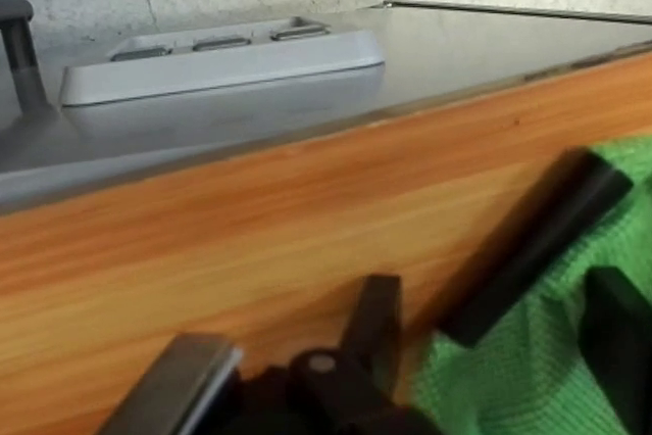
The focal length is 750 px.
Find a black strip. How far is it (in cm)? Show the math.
Location: (536, 250)
Endpoints: (460, 342), (610, 164)
Apparent size = √((610 − 460)² + (342 − 164)²) = 233 px
Actual size ≈ 5.1 cm
Distance from the camera = focal length × actual size / apparent size = 750 × 5.1 / 233 = 16.4 cm
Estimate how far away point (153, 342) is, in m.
0.166
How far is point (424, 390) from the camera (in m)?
0.176
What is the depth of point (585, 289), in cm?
16.7
